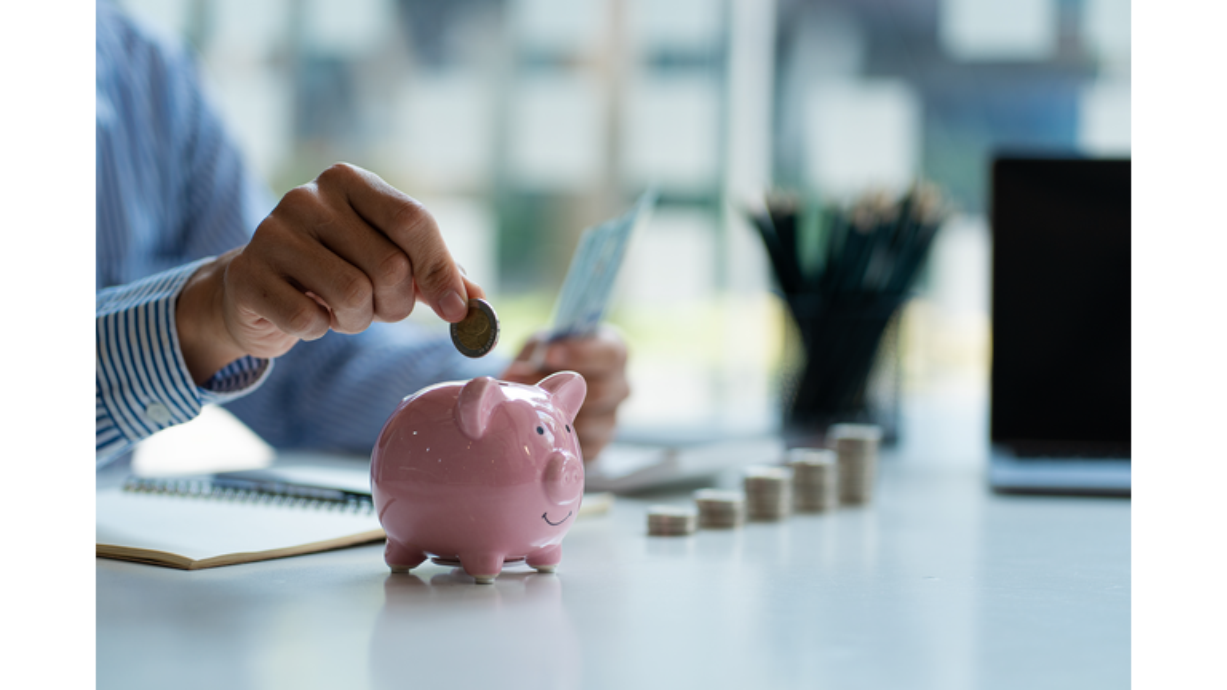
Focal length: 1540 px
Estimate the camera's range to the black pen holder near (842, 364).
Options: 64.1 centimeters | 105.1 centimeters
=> 105.1 centimeters
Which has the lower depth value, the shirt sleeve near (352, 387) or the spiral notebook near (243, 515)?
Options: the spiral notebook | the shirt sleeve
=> the spiral notebook
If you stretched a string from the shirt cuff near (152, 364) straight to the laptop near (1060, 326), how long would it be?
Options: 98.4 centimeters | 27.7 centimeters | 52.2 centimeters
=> 52.2 centimeters
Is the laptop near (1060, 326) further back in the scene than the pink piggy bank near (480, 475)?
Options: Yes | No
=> Yes
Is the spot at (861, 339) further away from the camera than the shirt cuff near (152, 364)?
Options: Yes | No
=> Yes
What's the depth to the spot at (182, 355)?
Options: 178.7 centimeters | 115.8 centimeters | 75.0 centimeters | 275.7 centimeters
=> 75.0 centimeters
